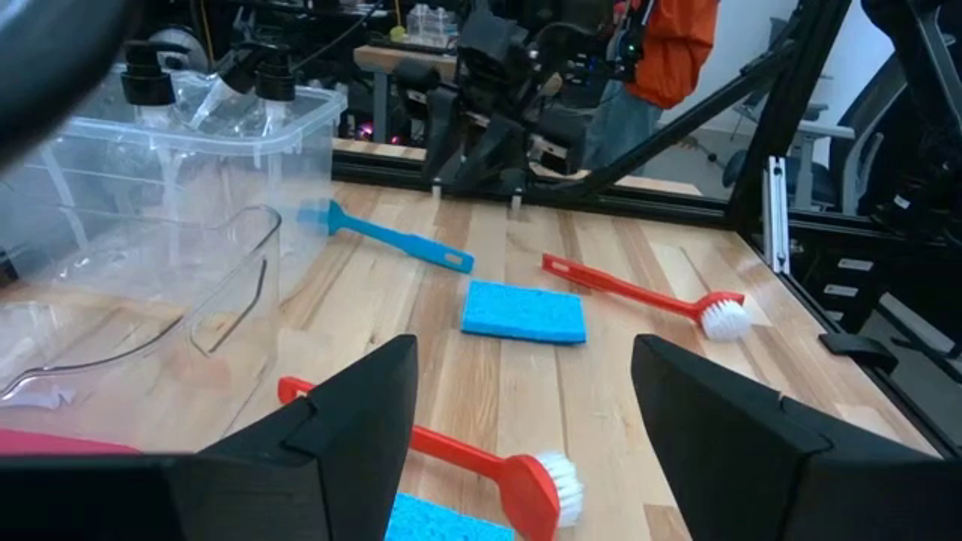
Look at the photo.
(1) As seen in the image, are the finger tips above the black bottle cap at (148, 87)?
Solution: no
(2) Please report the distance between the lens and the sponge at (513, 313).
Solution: 40.8 centimetres
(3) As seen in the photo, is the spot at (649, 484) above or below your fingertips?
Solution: below
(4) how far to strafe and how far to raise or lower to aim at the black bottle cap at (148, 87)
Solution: 22.4 centimetres to the left, then 6.3 centimetres up
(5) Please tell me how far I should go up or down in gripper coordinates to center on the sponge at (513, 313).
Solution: 11.4 centimetres down
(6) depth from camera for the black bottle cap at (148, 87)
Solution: 30.4 centimetres
